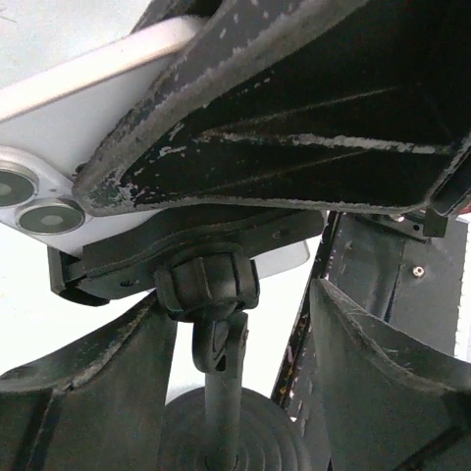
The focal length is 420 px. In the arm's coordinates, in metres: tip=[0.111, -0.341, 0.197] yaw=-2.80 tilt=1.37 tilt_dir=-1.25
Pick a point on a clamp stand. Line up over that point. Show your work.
Clamp stand: at (258, 434)
Spot straight below the gripper: (238, 286)
Gap right in the picture ≈ 0.034 m
Gap up in the picture ≈ -0.040 m
Picture right, in the arm's axes = (cos(yaw), sin(yaw)) = (cos(-2.80), sin(-2.80)) = (-0.942, -0.335)
Picture up, in the arm's axes = (-sin(yaw), cos(yaw)) = (0.335, -0.942)
Move = gap right × picture right + gap up × picture up = 0.034 × (-0.942, -0.335) + (-0.040) × (0.335, -0.942) = (-0.045, 0.026) m
New position = tip + move = (0.111, -0.341) + (-0.045, 0.026) = (0.066, -0.315) m
Distance to move = √((-0.045)² + 0.026²) = 0.052 m
Already lined up (within 0.02 m)? 0.052 ≥ 0.02, so no
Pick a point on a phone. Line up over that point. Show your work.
Phone: at (1, 151)
Spot straight below the gripper: (238, 286)
Gap right in the picture ≈ -0.053 m
Gap up in the picture ≈ -0.003 m
Picture right, in the arm's axes = (cos(yaw), sin(yaw)) = (cos(-2.80), sin(-2.80)) = (-0.942, -0.335)
Picture up, in the arm's axes = (-sin(yaw), cos(yaw)) = (0.335, -0.942)
Move = gap right × picture right + gap up × picture up = -0.053 × (-0.942, -0.335) + (-0.003) × (0.335, -0.942) = (0.049, 0.021) m
New position = tip + move = (0.111, -0.341) + (0.049, 0.021) = (0.160, -0.320) m
Distance to move = √(0.049² + 0.021²) = 0.053 m
Already lined up (within 0.02 m)? 0.053 ≥ 0.02, so no
